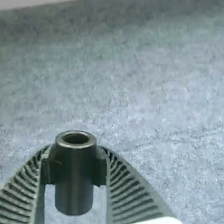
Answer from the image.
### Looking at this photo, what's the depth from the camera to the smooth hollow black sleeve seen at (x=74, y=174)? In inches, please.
4.5 in

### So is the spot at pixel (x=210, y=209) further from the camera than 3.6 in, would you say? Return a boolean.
True

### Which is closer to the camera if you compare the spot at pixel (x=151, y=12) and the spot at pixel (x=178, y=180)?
The spot at pixel (x=178, y=180)

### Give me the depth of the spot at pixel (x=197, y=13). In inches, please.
15.0 in

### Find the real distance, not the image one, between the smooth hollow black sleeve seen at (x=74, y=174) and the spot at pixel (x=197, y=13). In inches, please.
13.8 in

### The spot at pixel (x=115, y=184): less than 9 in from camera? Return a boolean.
True

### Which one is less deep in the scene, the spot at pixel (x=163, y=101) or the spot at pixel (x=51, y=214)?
The spot at pixel (x=51, y=214)

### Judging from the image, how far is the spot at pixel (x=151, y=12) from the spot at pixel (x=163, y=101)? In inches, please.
6.9 in

